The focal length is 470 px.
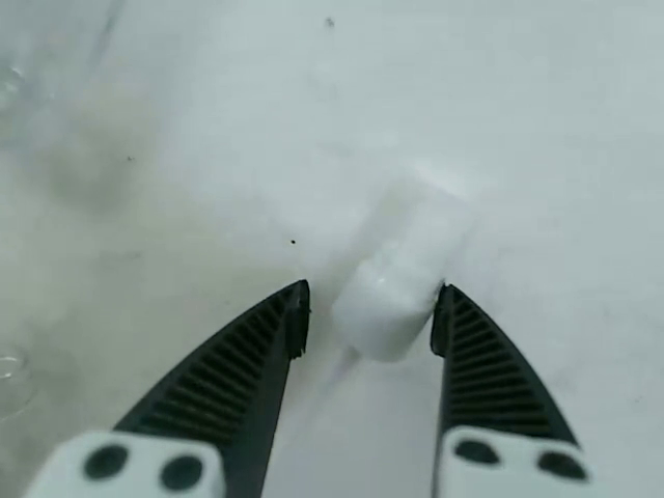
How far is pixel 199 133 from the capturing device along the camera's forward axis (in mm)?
127

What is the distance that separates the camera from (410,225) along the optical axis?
13.2 centimetres

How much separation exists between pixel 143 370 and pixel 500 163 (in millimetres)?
132

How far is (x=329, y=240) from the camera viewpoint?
137 millimetres

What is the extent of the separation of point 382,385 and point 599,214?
84 mm

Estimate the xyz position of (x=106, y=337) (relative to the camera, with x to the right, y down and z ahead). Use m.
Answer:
(-0.077, 0.029, 0.155)

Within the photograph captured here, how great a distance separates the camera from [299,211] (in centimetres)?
13.4

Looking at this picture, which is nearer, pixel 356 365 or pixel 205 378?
pixel 205 378

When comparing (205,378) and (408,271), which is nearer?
(205,378)

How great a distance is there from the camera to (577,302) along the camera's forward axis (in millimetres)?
140

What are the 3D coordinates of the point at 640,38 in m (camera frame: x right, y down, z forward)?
(0.070, -0.050, 0.110)

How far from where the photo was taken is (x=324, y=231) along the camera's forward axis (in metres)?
0.136

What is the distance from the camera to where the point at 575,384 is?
0.495 feet

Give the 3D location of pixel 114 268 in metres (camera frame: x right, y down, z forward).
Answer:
(-0.070, 0.006, 0.145)

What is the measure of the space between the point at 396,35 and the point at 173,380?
0.094m

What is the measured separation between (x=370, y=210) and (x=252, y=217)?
0.034 meters

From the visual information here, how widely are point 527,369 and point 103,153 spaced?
0.121m

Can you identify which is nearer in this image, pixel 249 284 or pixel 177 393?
pixel 177 393

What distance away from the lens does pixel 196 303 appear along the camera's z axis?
0.486 ft

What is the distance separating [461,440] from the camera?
0.077 metres

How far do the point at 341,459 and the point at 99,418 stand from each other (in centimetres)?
8.8
